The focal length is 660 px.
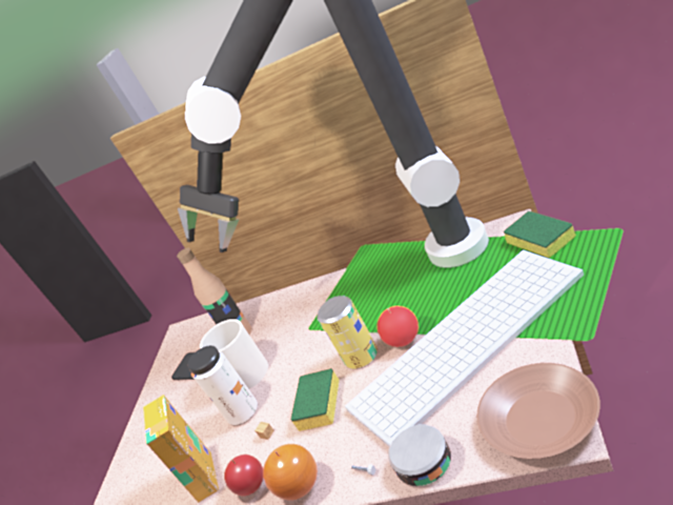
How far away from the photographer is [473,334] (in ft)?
3.59

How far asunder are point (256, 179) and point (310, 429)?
747 millimetres

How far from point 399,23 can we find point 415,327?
0.67 m

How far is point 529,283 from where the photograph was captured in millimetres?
1134

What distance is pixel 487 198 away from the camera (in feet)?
5.38

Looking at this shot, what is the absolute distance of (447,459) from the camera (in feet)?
3.03

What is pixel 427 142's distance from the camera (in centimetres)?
118.0

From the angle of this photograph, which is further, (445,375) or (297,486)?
(445,375)

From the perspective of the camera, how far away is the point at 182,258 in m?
1.30

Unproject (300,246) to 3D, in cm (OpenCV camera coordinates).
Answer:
(-9.7, -1.5, 176.2)

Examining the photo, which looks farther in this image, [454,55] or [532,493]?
[532,493]

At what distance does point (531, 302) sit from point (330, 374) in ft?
1.17

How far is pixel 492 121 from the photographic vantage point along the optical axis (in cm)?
152.4

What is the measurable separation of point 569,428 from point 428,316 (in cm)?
36.3

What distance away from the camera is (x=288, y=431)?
1.12 m

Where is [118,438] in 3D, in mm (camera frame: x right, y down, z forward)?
(-893, 759, 2677)

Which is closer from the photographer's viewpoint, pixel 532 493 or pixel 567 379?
pixel 567 379
